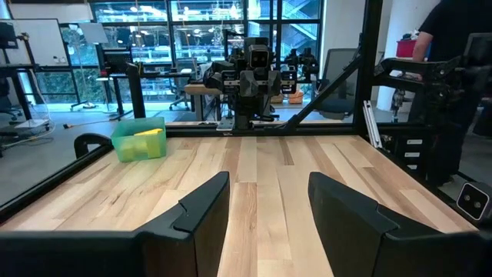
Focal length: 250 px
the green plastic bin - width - 11.5 centimeters
